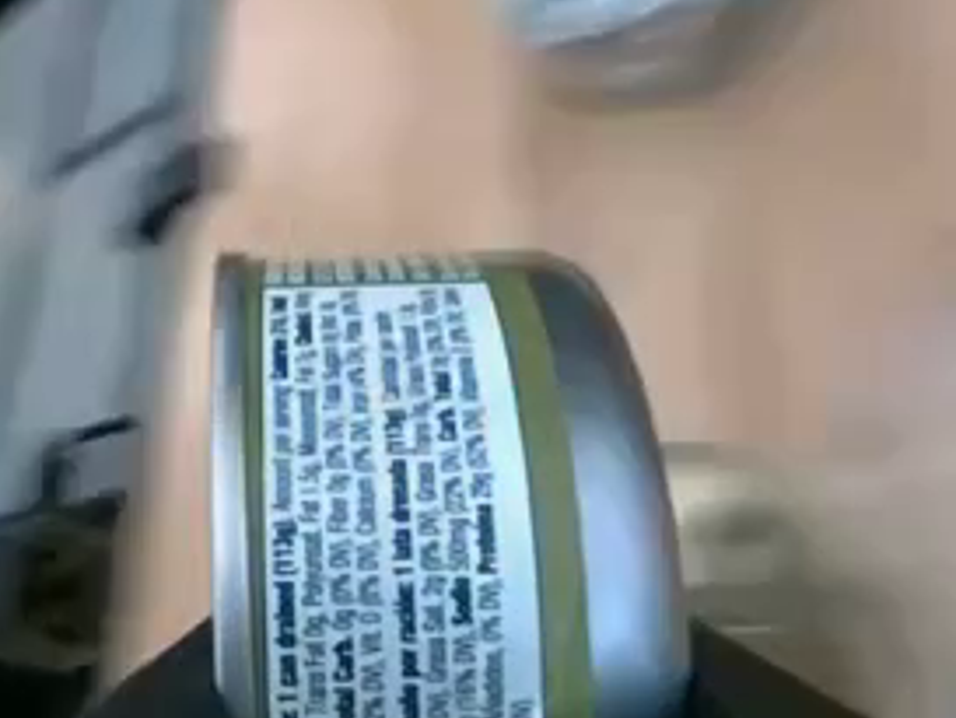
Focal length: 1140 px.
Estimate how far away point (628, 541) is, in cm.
8.7
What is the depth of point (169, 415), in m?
0.422
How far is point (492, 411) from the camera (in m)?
0.091
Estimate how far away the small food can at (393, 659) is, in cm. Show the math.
Actual span ≈ 3.5 cm
Endpoints: (218, 662), (688, 655)
Span in the image = √((688 − 218)² + (662 − 655)²) = 470 px
Distance = focal length × actual span ÷ span in the image = 1140 × 3.5 ÷ 470 = 8.5 cm
